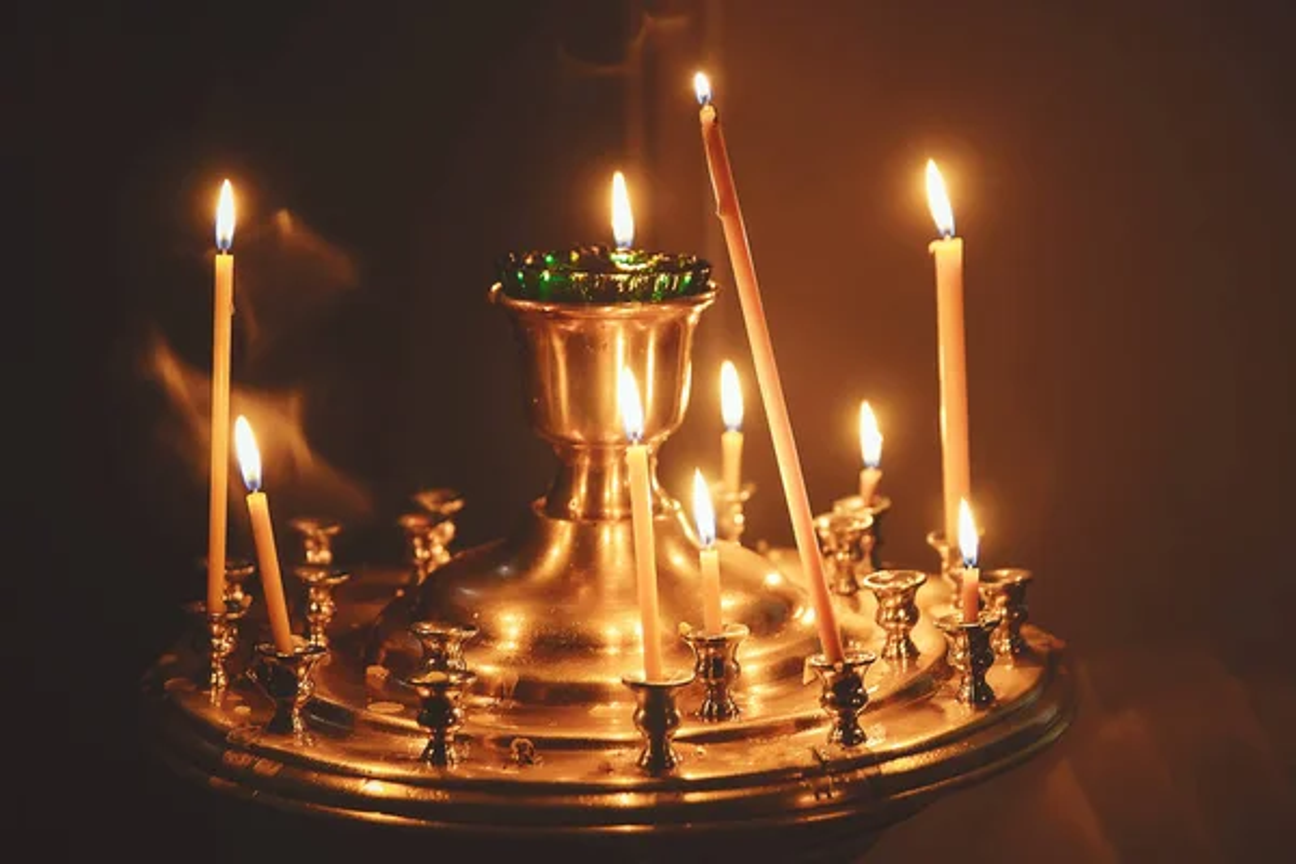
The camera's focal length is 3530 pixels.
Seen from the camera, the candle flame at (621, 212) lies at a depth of 49 in.
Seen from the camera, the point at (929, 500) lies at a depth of 59 in.
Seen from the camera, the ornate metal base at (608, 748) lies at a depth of 45 in.
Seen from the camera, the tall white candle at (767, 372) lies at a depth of 45 in.
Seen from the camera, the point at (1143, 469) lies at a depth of 57 in.
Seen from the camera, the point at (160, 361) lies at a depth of 56 in.
